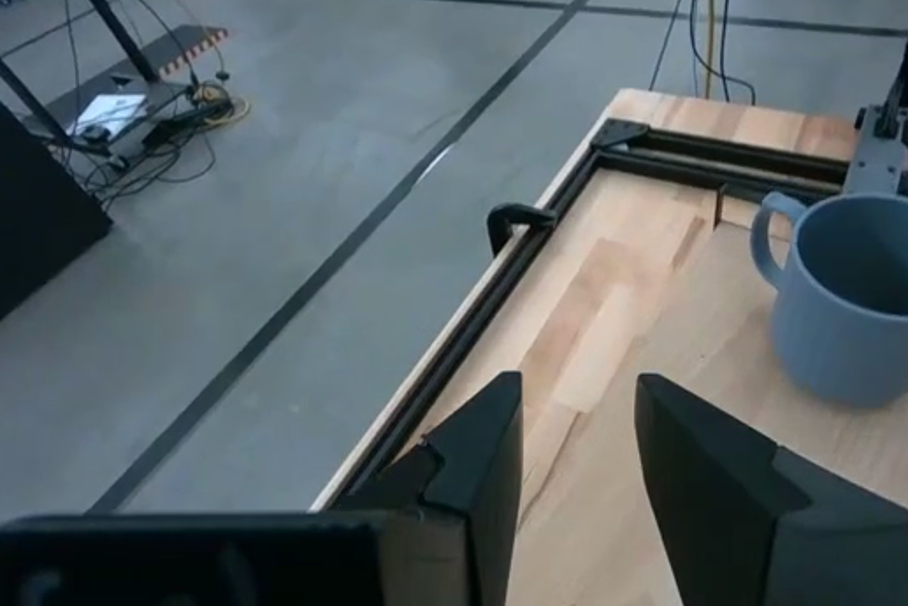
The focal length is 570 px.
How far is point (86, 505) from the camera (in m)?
1.50
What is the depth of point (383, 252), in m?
1.98
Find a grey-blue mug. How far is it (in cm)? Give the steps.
Location: (880, 281)
Endpoints: (871, 194), (871, 406)
Size in pixels = 406 - 194 = 212 px
Real size ≈ 11.4 cm
Distance from the camera = focal length * real size / size in pixels = 570 * 11.4 / 212 = 30.7 cm
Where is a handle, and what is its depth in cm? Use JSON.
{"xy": [782, 204], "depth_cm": 32.5}
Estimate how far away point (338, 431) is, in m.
1.52
